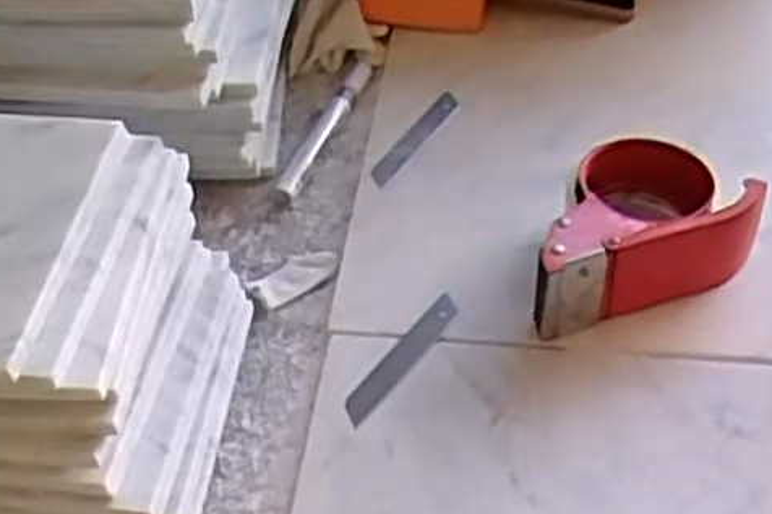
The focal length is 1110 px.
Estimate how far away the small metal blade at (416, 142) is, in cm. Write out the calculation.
Edge pixels: (455, 95), (373, 181)
Actual span across the line of sight ≈ 7.8 cm
Apparent span = √((455 - 373)² + (181 - 95)²) = 119 px
Distance from the camera = focal length · actual span / apparent span = 1110 · 7.8 / 119 = 72.8 cm
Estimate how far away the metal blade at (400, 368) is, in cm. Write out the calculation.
Edge pixels: (453, 301), (348, 417)
Actual span across the line of sight ≈ 9.0 cm
Apparent span = √((453 - 348)² + (417 - 301)²) = 156 px
Distance from the camera = focal length · actual span / apparent span = 1110 · 9.0 / 156 = 64.0 cm
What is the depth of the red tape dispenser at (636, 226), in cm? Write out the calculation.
Edge pixels: (544, 238), (756, 238)
Actual span across the line of sight ≈ 12.4 cm
Apparent span = 756 - 544 = 212 px
Distance from the camera = focal length · actual span / apparent span = 1110 · 12.4 / 212 = 64.9 cm
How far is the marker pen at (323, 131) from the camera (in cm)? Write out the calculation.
Edge pixels: (366, 61), (280, 199)
Actual span across the line of sight ≈ 11.5 cm
Apparent span = √((366 - 280)² + (199 - 61)²) = 163 px
Distance from the camera = focal length · actual span / apparent span = 1110 · 11.5 / 163 = 78.3 cm
